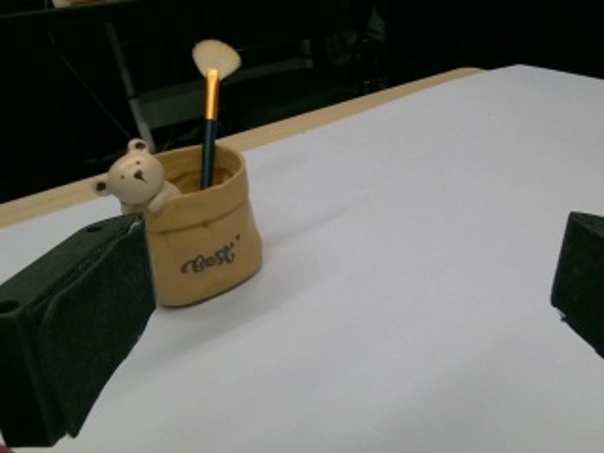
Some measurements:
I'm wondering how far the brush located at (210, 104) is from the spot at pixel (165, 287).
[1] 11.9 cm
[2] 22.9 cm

[1] 11.9 cm

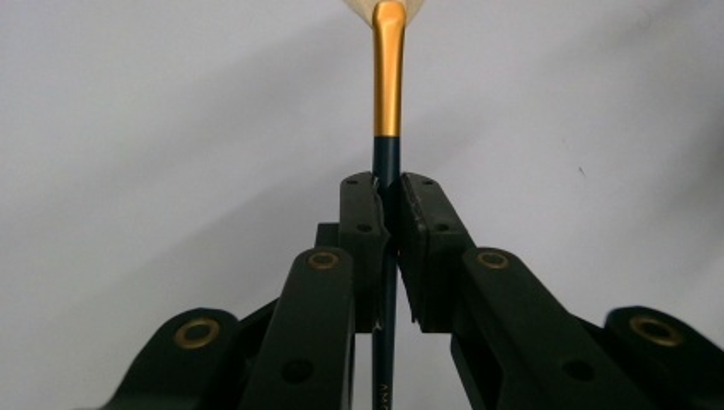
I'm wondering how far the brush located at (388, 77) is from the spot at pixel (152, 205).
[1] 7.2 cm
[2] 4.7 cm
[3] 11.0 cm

[3] 11.0 cm

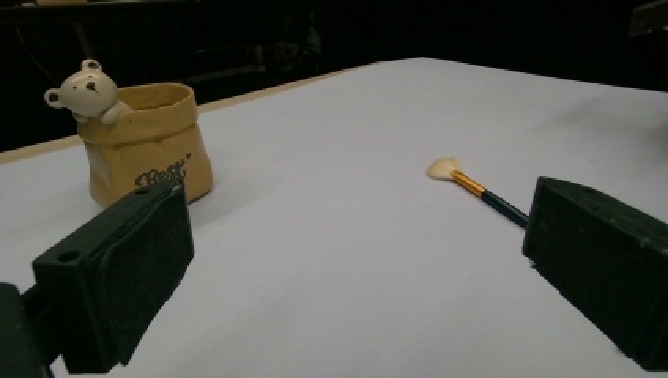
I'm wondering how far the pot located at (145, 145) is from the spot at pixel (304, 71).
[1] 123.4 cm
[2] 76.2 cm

[1] 123.4 cm

